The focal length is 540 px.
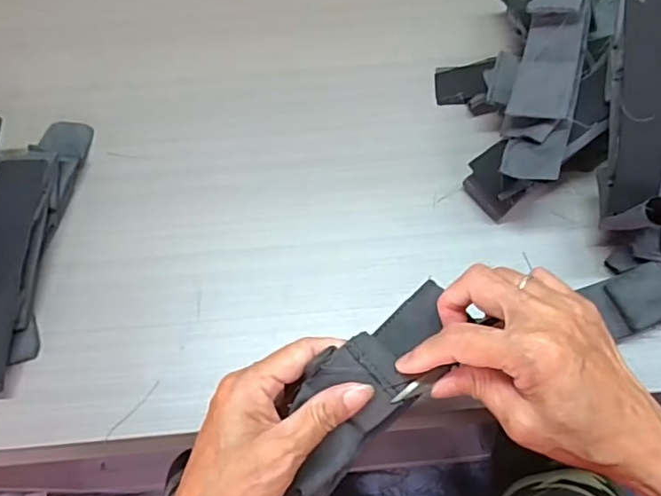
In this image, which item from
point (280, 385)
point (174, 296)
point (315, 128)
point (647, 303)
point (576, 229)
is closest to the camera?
point (280, 385)

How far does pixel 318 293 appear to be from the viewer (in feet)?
1.46

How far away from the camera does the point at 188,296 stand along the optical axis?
469 mm

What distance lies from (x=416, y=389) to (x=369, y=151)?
0.27 metres

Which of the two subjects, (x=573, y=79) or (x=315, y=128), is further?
(x=315, y=128)

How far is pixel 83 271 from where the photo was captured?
0.48 m

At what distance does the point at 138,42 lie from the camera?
0.61m

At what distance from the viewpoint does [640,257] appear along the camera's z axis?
0.39 meters

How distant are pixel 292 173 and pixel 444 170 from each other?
0.14 metres

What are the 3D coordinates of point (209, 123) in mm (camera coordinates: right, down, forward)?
(-112, -120, 549)

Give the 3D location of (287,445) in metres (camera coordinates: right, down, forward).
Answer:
(-0.020, 0.099, 0.277)

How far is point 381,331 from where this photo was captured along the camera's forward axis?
0.33 m

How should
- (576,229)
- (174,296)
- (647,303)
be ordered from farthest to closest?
(174,296) → (576,229) → (647,303)

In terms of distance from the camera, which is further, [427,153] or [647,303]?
[427,153]

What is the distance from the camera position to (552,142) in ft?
1.28

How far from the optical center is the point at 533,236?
1.427 ft

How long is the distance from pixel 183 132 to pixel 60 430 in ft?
0.90

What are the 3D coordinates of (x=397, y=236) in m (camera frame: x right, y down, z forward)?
(0.058, -0.010, 0.458)

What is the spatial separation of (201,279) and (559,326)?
1.017 ft

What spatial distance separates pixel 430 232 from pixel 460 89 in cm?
14.4

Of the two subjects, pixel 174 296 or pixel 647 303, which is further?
pixel 174 296

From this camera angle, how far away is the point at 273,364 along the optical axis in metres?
0.29

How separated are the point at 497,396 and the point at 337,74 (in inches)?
15.28
